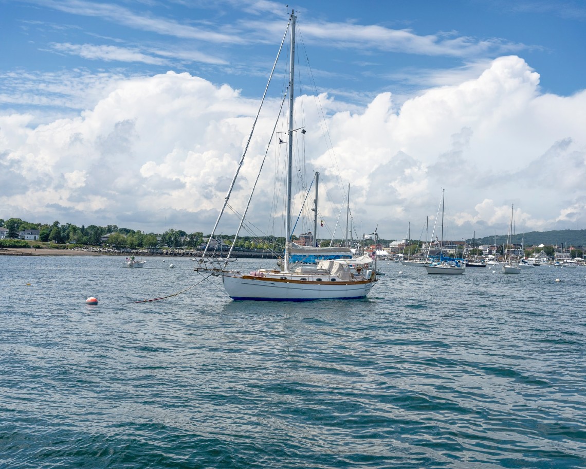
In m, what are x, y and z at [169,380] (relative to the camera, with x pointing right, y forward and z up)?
(-4.56, 17.42, -5.40)

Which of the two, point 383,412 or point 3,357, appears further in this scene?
point 3,357

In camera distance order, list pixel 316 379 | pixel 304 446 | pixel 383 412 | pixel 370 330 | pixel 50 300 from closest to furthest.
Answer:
1. pixel 304 446
2. pixel 383 412
3. pixel 316 379
4. pixel 370 330
5. pixel 50 300

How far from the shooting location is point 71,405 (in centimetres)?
1458

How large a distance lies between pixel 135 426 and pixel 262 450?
382 centimetres

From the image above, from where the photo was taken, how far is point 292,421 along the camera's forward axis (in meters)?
13.8

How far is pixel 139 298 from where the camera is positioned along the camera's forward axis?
46.4 metres

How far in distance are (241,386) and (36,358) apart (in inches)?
393

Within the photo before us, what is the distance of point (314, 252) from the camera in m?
47.2

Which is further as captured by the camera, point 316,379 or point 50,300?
point 50,300

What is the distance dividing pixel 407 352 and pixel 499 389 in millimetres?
6468

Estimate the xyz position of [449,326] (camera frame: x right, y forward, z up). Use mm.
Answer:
(10862, 32750, -6388)

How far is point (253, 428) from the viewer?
518 inches

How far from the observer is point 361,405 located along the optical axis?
15.2 metres

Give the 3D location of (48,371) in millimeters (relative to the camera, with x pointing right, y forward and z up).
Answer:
(-9556, 18391, -5356)

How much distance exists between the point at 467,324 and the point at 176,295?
2967 centimetres

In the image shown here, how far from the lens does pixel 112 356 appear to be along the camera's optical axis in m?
21.0

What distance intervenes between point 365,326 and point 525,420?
17.1 meters

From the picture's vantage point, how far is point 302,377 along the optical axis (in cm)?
1814

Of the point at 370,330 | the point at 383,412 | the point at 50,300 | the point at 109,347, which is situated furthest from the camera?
the point at 50,300

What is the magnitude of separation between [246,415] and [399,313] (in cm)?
2730

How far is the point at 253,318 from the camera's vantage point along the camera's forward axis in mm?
32938

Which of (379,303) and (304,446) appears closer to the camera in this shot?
(304,446)
